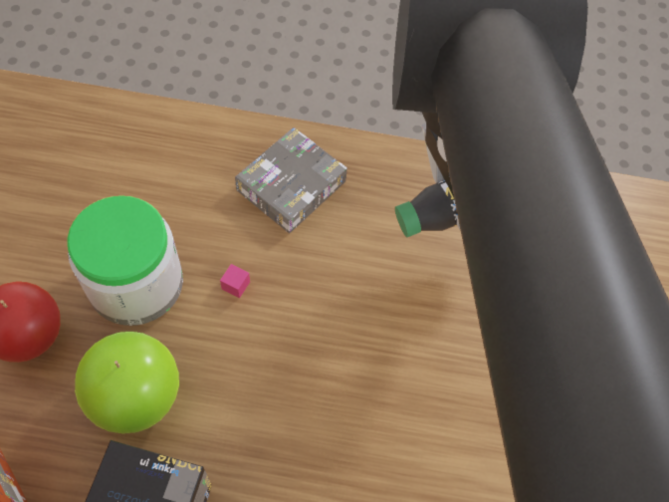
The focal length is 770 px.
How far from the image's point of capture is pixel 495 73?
0.383m

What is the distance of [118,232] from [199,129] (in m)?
0.208

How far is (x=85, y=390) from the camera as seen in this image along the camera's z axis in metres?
0.613

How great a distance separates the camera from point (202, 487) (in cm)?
60.4

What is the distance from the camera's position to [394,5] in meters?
2.020

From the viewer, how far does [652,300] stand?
26.7 cm

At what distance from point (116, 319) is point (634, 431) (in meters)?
0.552

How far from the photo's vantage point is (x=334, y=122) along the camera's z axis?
1830 millimetres

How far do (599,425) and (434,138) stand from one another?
405 mm

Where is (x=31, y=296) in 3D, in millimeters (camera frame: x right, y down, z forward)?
(-258, 39, 656)

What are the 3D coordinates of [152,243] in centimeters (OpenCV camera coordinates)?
(-15.2, -0.6, 64.6)

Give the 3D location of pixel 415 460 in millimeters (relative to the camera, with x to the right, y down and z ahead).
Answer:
(70, 182, 665)

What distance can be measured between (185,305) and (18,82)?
0.330m

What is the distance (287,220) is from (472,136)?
1.313 feet

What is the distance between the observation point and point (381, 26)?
6.504 feet

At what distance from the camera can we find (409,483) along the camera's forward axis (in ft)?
2.152

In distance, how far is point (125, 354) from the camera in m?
0.618

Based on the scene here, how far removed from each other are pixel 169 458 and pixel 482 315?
1.187 feet
